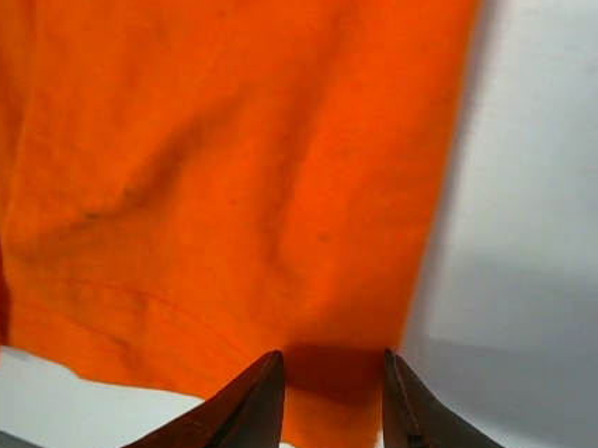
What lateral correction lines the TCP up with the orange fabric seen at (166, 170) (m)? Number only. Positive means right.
-0.044
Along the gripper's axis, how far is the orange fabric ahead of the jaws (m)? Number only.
0.038
